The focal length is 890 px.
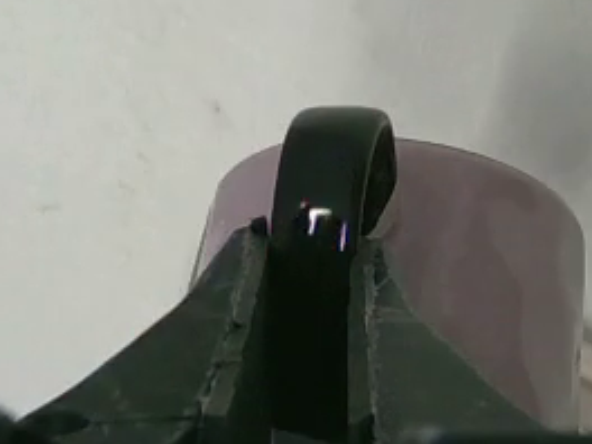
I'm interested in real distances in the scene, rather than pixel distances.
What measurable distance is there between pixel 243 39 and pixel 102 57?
86mm

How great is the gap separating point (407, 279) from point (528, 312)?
0.026 m

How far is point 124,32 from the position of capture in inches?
16.43

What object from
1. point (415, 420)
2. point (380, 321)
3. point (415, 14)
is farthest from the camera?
point (415, 14)

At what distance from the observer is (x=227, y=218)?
198 mm

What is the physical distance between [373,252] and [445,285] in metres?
0.033

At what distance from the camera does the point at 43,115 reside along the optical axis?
461 mm

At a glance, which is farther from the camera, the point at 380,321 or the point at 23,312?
the point at 23,312

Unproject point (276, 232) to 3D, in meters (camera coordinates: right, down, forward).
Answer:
(-0.003, 0.001, 0.138)

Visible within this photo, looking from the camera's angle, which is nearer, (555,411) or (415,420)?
(415,420)

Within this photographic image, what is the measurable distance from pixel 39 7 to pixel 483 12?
9.34 inches

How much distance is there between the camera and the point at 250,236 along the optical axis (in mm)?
142

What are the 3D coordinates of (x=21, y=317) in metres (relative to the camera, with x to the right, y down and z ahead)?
(-0.154, 0.053, 0.511)

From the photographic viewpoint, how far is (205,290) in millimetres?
117

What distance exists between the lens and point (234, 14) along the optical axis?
0.380 m

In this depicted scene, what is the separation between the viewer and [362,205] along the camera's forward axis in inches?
5.40

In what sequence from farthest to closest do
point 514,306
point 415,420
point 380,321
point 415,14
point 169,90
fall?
point 169,90
point 415,14
point 514,306
point 380,321
point 415,420

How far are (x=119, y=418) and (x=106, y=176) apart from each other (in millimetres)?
379

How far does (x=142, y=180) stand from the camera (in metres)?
0.434

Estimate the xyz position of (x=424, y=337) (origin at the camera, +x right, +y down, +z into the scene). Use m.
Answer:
(0.014, 0.013, 0.099)

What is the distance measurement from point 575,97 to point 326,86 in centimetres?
10.4

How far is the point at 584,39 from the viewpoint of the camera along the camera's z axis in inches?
11.84

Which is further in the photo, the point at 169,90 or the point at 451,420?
the point at 169,90
